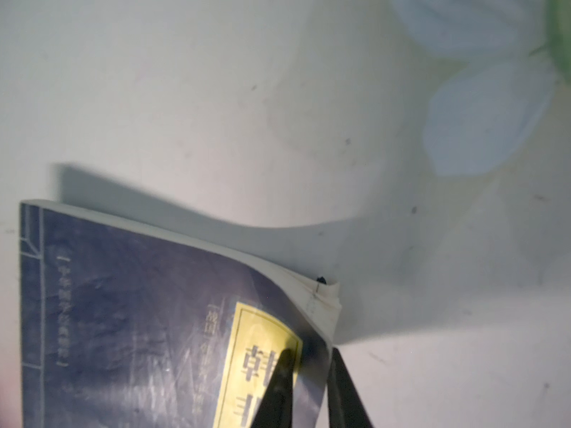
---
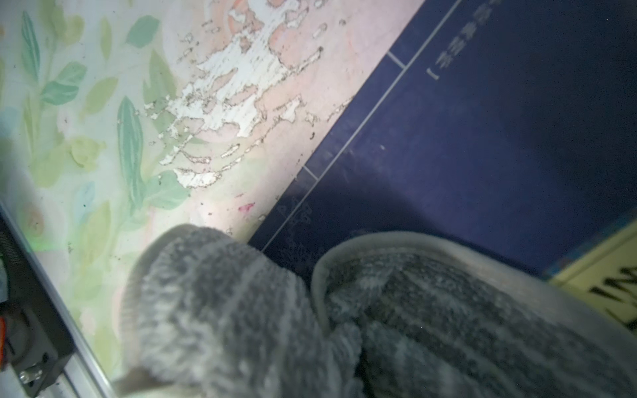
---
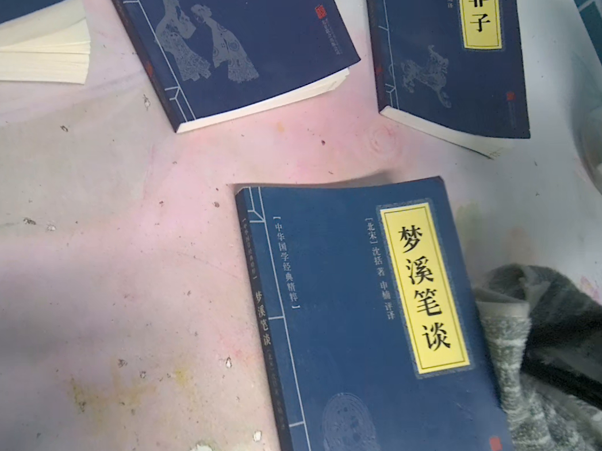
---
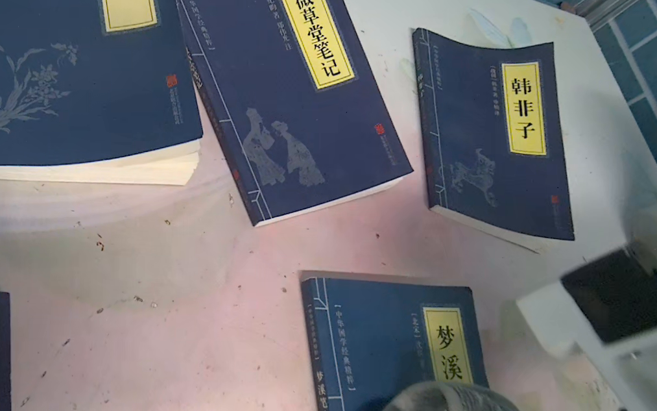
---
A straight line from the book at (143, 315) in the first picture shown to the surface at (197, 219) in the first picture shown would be 0.042m long.
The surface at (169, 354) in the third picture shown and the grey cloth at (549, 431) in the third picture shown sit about 0.217m from each other.
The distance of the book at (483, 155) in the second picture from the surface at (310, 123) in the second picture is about 0.069m.
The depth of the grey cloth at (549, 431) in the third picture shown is 0.241m.
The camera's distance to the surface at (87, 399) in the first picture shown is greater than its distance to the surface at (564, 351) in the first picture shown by 0.026m.
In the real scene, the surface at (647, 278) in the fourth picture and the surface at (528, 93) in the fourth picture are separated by 0.300m, point to point.
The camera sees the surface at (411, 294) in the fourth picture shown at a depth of 0.308m.
